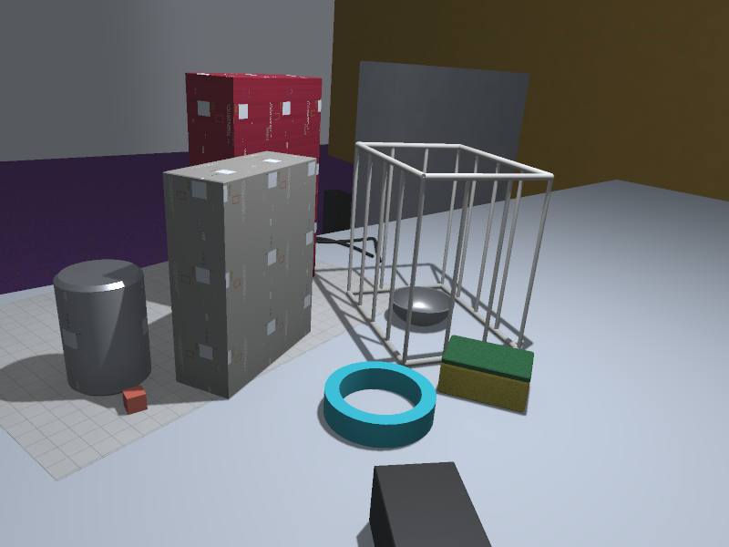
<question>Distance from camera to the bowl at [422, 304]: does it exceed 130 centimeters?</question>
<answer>no</answer>
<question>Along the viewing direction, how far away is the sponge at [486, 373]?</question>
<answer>52.4 centimeters, roughly.</answer>
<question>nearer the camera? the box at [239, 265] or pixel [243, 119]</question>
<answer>the box at [239, 265]</answer>
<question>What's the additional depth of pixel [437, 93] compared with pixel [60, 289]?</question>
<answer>Pixel [437, 93] is farther by 138.5 centimeters.</answer>
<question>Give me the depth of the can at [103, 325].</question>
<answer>The depth is 47.6 centimeters.</answer>
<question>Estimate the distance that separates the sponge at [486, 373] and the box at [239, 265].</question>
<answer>Just about 25.3 centimeters.</answer>
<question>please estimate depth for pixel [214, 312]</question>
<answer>Estimated at 48.5 centimeters.</answer>
